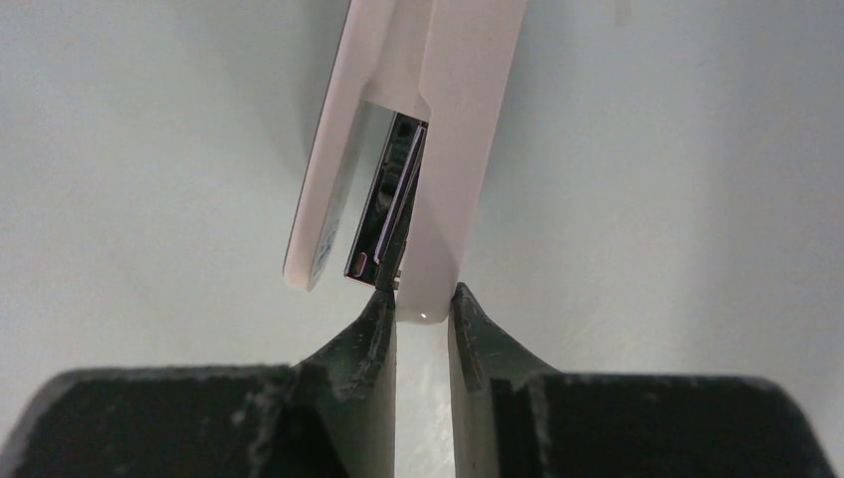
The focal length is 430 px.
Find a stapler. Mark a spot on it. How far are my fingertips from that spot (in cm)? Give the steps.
Where the fingertips would meet: at (423, 291), depth ≈ 14.9 cm
Stapler: at (426, 49), depth ≈ 9.9 cm
Ahead = object depth - fingertip depth = 9.9 - 14.9 = -5.0 cm
Right of the fingertips ≈ 0.1 cm
Down from the fingertips ≈ -6.2 cm
Total distance = √(ahead² + right² + down²) = √((-5.0)² + 0.1² + (-6.2)²) = 8.0 cm
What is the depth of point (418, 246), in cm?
11.6
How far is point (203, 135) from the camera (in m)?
0.154
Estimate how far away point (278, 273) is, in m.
0.175
